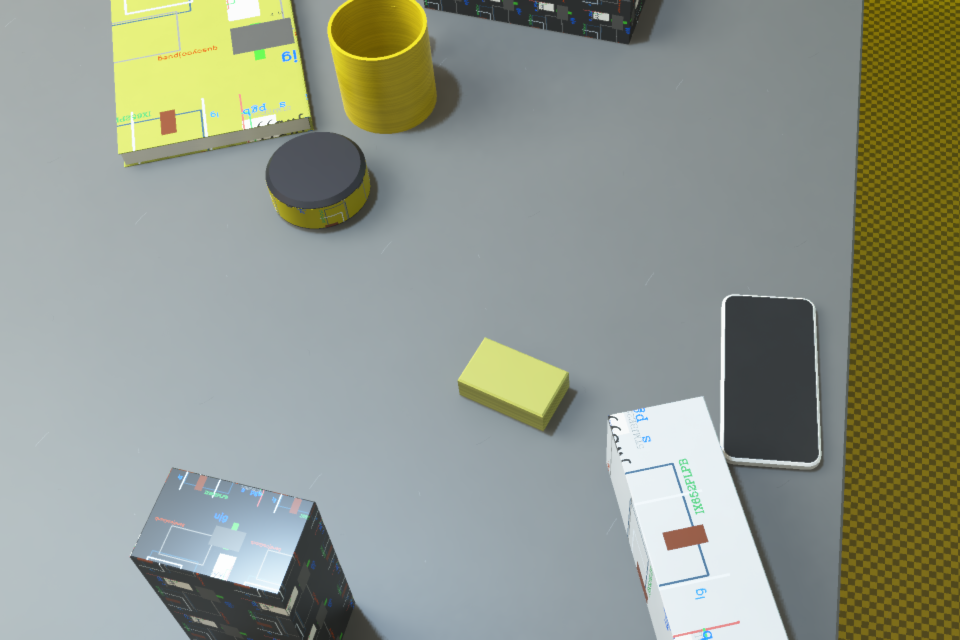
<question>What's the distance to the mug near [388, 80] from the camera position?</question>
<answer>Roughly 104.5 cm.</answer>
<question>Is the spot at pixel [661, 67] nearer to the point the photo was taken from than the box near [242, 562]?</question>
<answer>no</answer>
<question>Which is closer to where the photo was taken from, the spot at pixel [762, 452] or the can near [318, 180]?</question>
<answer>The spot at pixel [762, 452], it seems.</answer>
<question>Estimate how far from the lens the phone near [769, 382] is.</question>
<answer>The depth is 91.9 cm.</answer>
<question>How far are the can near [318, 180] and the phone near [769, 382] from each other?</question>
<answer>My estimate is 39.9 cm.</answer>
